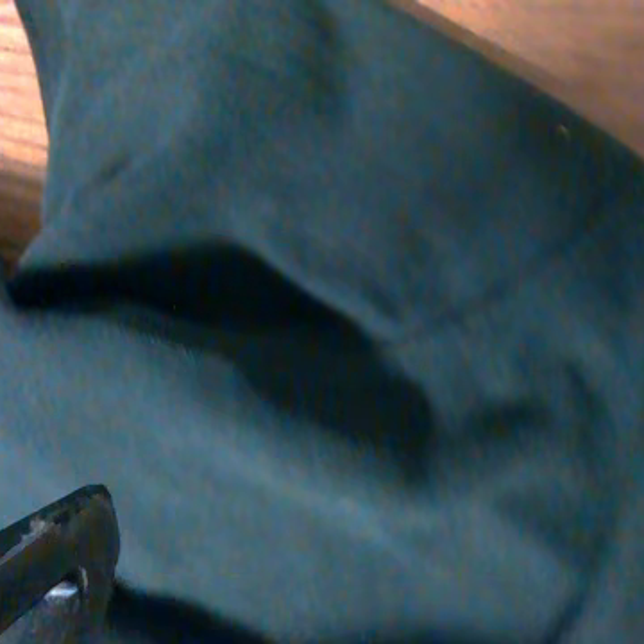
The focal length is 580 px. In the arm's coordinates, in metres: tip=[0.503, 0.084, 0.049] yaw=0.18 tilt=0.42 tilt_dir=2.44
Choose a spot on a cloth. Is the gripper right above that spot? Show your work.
Cloth: at (358, 330)
Spot straight below the gripper: (459, 436)
Gap right in the image ≈ -0.027 m
Gap up in the image ≈ 0.025 m
Image right, in the arm's axes = (cos(yaw), sin(yaw)) = (cos(0.18), sin(0.18)) = (0.984, 0.179)
Image up, in the arm's axes = (-sin(yaw), cos(yaw)) = (-0.179, 0.984)
Move = gap right × image right + gap up × image up = -0.027 × (0.984, 0.179) + 0.025 × (-0.179, 0.984) = (-0.031, 0.020) m
New position = tip + move = (0.503, 0.084) + (-0.031, 0.020) = (0.472, 0.104) m
Length of the move = √((-0.031)² + 0.020²) = 0.037 m
Lined up (within 0.02 m)? 0.037 ≥ 0.02, so no
